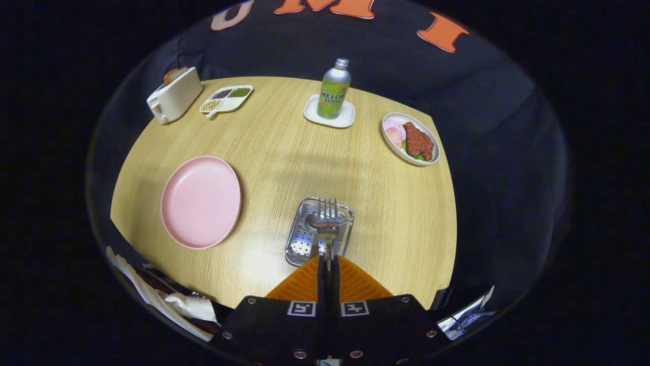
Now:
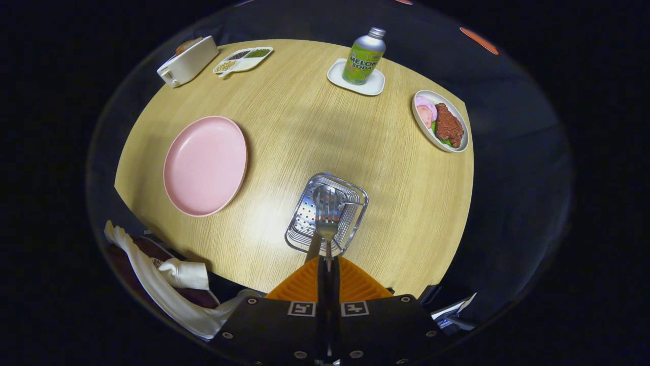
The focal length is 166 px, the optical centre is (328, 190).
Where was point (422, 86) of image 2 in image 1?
[389, 109]
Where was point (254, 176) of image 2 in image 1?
[248, 212]
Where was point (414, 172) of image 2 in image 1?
[394, 190]
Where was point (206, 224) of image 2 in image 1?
[207, 257]
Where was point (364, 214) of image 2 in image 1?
[355, 233]
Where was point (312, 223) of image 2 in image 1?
[307, 249]
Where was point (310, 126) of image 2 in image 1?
[293, 161]
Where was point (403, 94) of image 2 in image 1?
[373, 121]
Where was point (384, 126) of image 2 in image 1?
[359, 154]
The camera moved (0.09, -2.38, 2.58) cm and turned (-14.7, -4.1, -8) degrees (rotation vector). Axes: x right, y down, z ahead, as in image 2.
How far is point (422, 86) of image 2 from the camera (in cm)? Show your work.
In image 1: (389, 109)
Lens distortion: too large to triangulate
Estimated depth ≈ 33.7 cm
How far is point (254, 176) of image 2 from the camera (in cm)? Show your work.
In image 1: (248, 212)
Lens distortion: too large to triangulate
Estimated depth ≈ 26.8 cm
